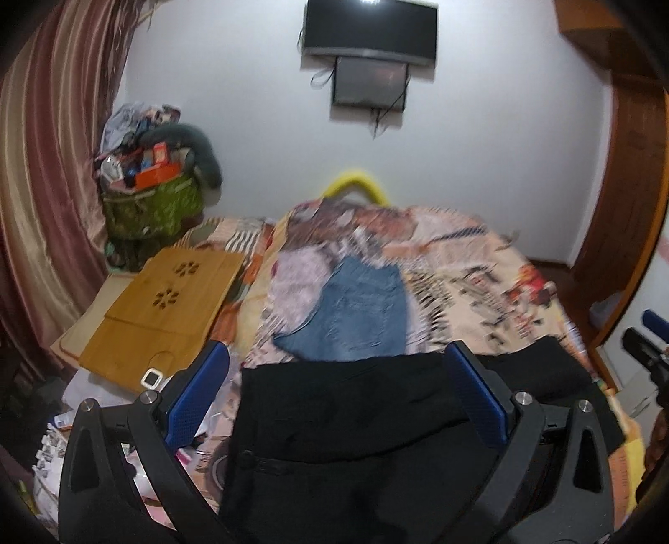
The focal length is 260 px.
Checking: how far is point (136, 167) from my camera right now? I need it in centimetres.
about 107.5 centimetres

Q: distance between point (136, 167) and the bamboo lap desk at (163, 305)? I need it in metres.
about 1.132 metres

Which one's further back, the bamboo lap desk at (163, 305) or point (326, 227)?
point (326, 227)

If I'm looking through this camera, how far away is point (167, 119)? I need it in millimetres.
about 1072 millimetres

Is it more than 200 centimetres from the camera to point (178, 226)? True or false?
false

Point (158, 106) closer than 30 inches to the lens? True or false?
false

